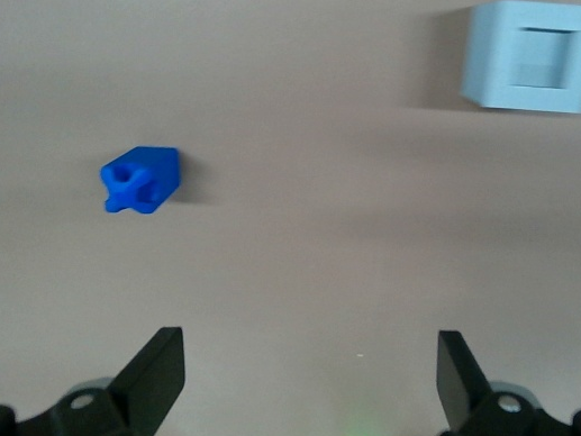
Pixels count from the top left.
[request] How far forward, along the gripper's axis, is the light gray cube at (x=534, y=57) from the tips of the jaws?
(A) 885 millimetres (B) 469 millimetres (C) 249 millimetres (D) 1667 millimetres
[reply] (C) 249 millimetres
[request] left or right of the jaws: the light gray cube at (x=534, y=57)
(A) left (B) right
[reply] (B) right
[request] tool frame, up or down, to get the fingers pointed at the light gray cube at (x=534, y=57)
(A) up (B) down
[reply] (A) up
